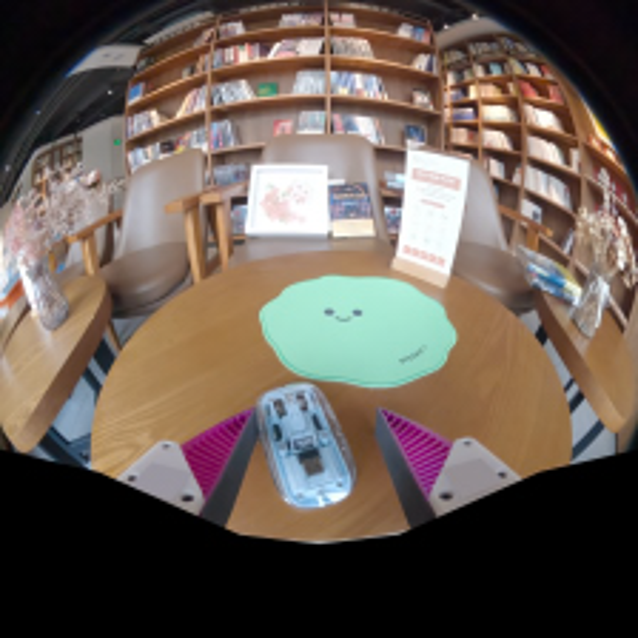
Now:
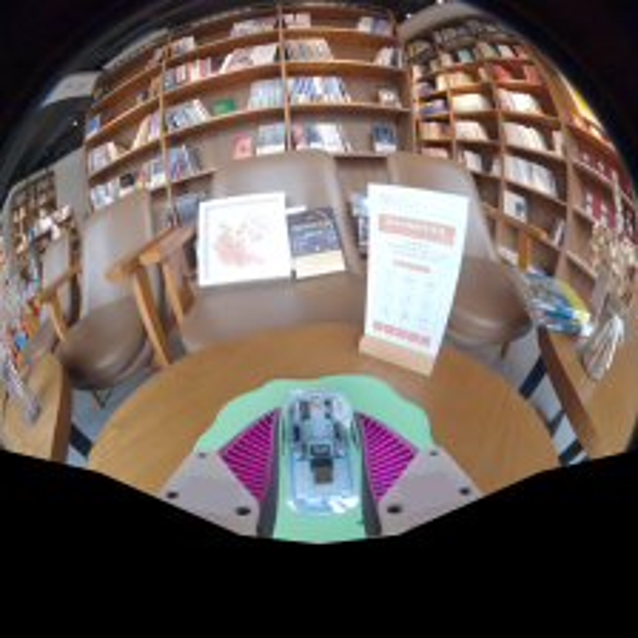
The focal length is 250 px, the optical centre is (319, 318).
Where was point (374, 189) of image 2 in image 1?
[410, 152]
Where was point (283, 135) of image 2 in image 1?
[323, 121]
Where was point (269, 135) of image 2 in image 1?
[309, 120]
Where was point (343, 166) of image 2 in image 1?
[378, 154]
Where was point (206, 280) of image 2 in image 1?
[252, 229]
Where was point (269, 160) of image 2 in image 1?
[315, 138]
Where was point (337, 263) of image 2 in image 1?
[368, 229]
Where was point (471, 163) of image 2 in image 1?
[494, 170]
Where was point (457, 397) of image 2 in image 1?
[465, 304]
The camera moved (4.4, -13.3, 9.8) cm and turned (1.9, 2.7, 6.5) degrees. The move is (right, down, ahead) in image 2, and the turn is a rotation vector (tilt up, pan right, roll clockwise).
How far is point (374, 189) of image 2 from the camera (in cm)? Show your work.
Match in image 1: (410, 152)
Lens distortion: too large to triangulate
Depth ~ 22.8 cm
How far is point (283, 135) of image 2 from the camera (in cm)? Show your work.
Match in image 1: (323, 121)
Lens distortion: too large to triangulate
Depth ~ 129.2 cm
